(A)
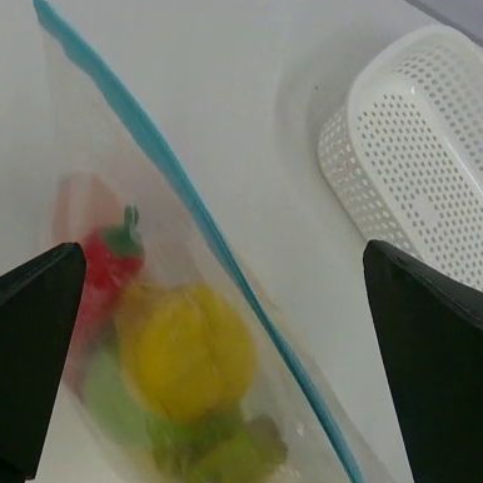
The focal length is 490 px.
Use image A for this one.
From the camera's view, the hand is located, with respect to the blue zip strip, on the right.
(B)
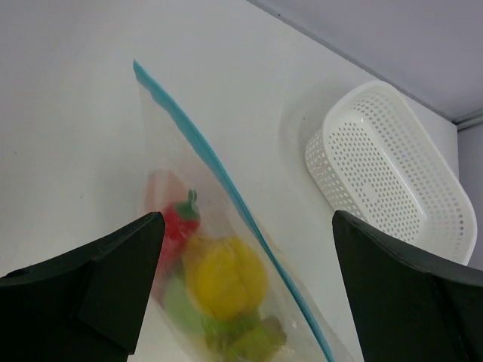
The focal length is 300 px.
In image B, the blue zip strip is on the left.
